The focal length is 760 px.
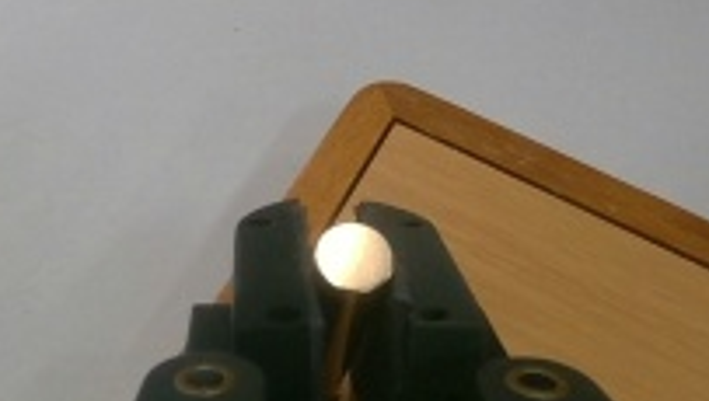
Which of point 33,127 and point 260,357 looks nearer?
point 260,357

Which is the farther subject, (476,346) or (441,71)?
(441,71)

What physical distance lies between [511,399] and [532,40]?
13.8 cm

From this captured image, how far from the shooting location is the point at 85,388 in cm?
12.2

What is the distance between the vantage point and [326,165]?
13.4cm

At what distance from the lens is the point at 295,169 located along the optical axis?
15.7cm

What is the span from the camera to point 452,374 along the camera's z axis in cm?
8.0

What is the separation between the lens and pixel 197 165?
15.3cm

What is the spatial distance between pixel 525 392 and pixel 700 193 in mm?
118

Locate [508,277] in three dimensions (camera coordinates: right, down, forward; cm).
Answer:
(2.4, 1.2, 12.2)

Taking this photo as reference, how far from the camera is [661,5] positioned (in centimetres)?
21.0

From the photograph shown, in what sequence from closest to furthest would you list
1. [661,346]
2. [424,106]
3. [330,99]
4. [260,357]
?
[260,357], [661,346], [424,106], [330,99]

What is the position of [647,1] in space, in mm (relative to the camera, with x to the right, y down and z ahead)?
(75, -50, 210)

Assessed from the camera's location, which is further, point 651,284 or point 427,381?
point 651,284

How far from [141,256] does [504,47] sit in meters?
0.102

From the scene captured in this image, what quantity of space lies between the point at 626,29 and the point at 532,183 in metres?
0.085

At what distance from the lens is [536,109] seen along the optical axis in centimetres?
17.9

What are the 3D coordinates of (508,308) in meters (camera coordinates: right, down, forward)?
(0.023, 0.017, 0.116)

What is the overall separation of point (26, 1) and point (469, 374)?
0.462 ft

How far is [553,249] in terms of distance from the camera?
129mm

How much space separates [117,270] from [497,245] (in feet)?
0.223

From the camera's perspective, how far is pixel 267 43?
0.578ft

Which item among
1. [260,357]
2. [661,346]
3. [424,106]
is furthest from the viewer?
[424,106]
